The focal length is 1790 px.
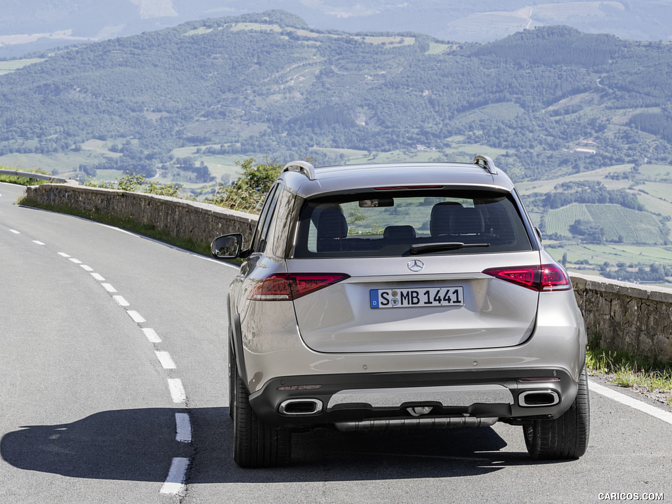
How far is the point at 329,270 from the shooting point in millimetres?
8874

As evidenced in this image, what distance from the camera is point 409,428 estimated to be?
9.16 m

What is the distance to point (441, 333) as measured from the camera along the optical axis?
347 inches

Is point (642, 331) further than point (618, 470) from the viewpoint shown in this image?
Yes

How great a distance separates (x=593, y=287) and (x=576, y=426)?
715 centimetres

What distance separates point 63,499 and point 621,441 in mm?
3628

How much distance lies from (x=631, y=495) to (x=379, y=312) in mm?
1522

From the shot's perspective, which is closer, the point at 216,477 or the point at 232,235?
the point at 216,477

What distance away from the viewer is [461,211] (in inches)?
374

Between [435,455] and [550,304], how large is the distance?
1815 mm

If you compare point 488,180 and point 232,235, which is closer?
point 488,180

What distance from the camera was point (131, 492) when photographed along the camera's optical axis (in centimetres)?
920

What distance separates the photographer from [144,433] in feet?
38.3

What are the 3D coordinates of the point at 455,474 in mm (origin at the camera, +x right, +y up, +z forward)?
(649, -1203, 9681)

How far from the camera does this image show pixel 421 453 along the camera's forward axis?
1066 centimetres

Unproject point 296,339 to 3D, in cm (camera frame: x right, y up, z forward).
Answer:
(-19, -44, 889)

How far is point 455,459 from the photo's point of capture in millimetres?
10349

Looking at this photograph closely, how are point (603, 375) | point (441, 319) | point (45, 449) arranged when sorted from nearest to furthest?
point (441, 319) < point (45, 449) < point (603, 375)

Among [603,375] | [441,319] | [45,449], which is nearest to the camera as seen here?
[441,319]

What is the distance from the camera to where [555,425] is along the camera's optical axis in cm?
990

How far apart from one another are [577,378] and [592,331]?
7.81 meters

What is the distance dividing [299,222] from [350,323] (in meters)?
0.74

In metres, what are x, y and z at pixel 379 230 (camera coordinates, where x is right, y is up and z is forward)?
(0.24, 0.12, 9.99)
